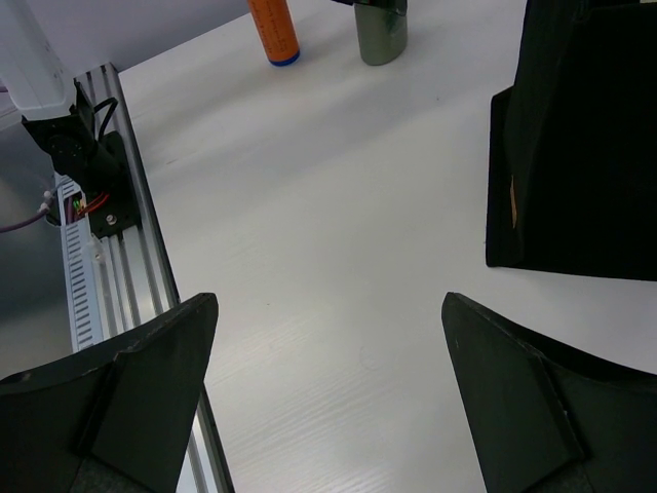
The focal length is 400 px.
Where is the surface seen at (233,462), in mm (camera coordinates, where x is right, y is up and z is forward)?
(-98, -208, 392)

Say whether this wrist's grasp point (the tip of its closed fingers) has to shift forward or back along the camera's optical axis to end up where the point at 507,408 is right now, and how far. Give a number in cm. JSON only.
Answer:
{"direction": "back", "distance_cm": 5.3}

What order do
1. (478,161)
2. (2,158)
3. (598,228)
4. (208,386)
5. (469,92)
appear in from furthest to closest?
(2,158) → (469,92) → (478,161) → (208,386) → (598,228)

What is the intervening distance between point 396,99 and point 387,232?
22.2 centimetres

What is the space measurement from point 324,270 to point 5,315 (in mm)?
432

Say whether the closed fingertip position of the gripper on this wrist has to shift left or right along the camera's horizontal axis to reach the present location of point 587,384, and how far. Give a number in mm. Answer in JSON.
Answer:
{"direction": "right", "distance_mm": 45}

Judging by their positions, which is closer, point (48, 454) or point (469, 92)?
point (48, 454)

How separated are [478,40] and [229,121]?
40.1 centimetres

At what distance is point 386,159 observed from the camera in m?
0.531

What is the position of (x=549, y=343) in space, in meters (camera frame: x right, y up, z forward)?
(0.052, -0.022, 0.095)

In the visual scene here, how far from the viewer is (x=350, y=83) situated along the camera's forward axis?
612 millimetres

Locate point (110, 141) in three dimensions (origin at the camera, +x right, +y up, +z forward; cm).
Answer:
(-35.5, 17.5, 63.6)

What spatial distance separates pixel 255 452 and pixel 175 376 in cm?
32.8

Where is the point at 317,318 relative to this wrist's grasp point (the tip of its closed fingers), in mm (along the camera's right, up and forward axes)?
(-15, -56, 297)

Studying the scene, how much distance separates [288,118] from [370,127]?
126 mm

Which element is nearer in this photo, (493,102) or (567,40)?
(567,40)

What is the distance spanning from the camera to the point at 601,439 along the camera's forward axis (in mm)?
63

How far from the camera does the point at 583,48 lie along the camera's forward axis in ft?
0.654

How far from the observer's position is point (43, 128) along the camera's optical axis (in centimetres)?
47.7

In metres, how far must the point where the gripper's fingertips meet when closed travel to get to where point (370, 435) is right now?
0.283

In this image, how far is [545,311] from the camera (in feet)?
1.329

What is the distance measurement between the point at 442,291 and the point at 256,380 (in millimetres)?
222

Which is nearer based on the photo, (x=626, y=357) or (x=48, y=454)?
(x=48, y=454)

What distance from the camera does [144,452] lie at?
0.094m

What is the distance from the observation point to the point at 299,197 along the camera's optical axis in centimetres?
52.8

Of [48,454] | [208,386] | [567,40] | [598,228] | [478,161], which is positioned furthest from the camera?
[478,161]

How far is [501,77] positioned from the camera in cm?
56.3
